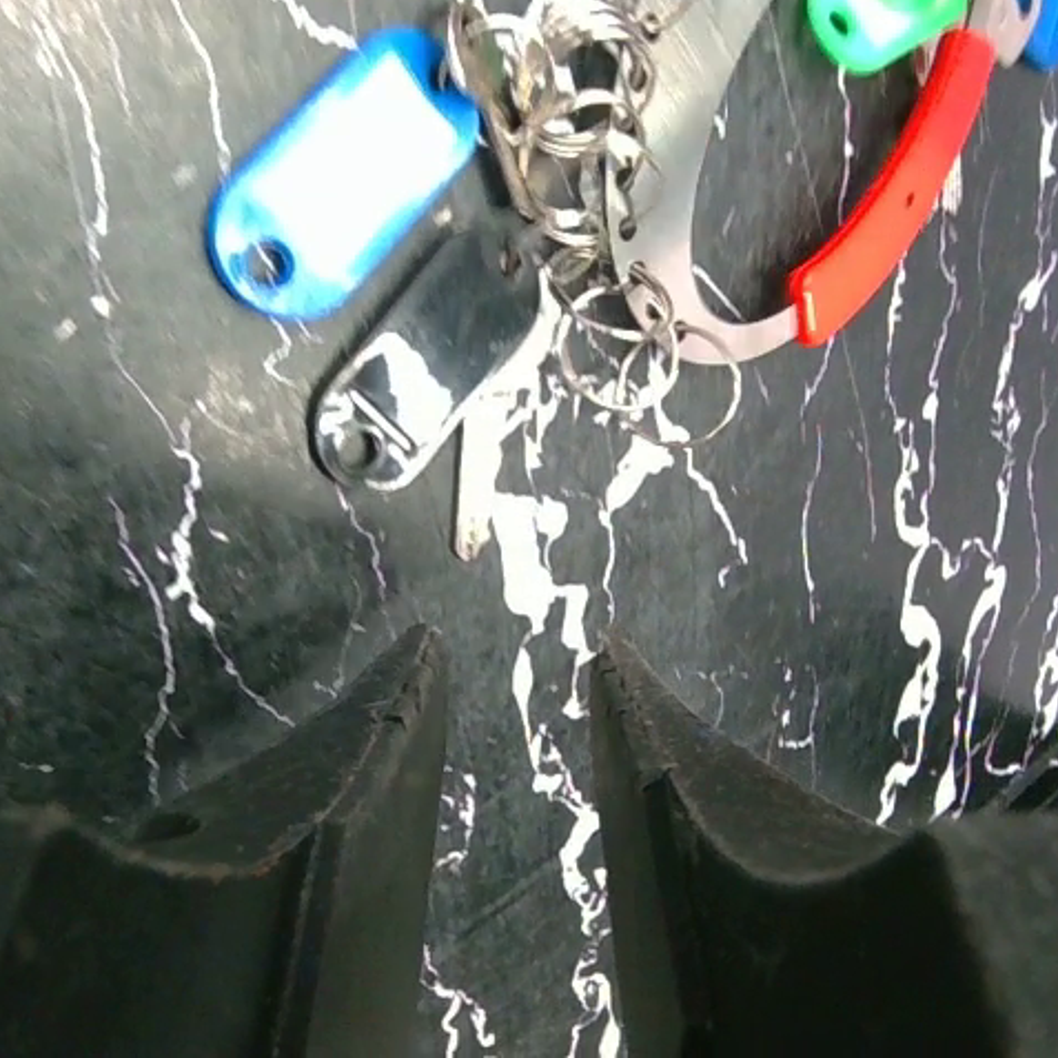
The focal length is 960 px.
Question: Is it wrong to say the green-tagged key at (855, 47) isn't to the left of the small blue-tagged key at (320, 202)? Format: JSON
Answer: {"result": "no"}

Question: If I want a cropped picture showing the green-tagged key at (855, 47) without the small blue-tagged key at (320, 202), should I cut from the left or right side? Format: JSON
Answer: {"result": "left"}

